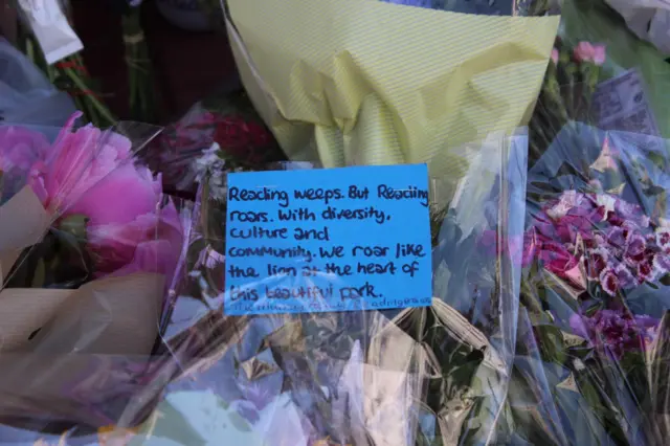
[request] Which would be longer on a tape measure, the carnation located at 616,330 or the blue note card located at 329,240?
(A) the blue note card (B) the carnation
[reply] (A) the blue note card
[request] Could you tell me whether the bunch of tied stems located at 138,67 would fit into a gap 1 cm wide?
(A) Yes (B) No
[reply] (B) No
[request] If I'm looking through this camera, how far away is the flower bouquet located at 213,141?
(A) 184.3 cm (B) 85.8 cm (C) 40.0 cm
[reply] (B) 85.8 cm
